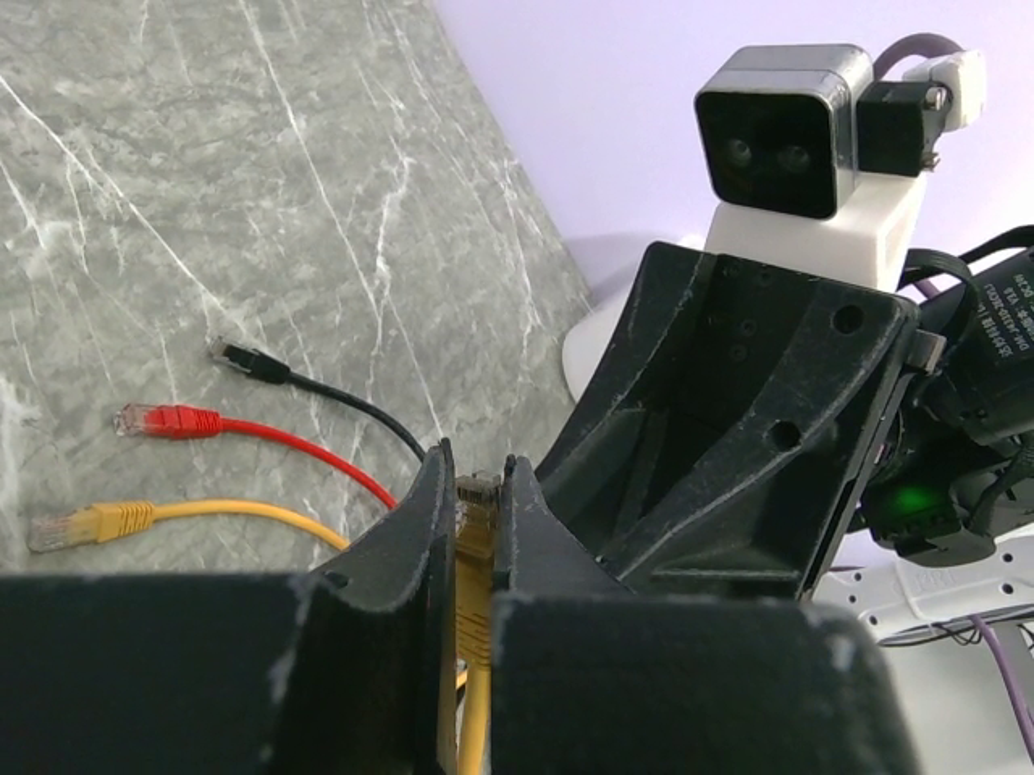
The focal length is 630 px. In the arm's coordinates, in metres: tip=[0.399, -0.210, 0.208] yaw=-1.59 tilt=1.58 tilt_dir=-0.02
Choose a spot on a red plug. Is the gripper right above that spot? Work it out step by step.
Red plug: pixel (167, 420)
Going straight down, the gripper lands at: (123, 635)
Offset right in the image ≈ -0.022 m (as if seen from straight overhead; perspective puts the point's pixel right of the landing spot)
Offset up in the image ≈ 0.086 m
Image right, in the arm's axes = (cos(yaw), sin(yaw)) = (cos(-1.59), sin(-1.59)) = (-0.019, -1.000)
Image up, in the arm's axes = (-sin(yaw), cos(yaw)) = (1.000, -0.019)
Move = offset right · image right + offset up · image up = -0.022 · (-0.019, -1.000) + 0.086 · (1.000, -0.019) = (0.086, 0.020) m
Target = tip + move = (0.399, -0.210) + (0.086, 0.020) = (0.485, -0.190) m
Length of the move = √(0.086² + 0.020²) = 0.088 m
Lined up (within 0.02 m)? 0.088 ≥ 0.02, so no
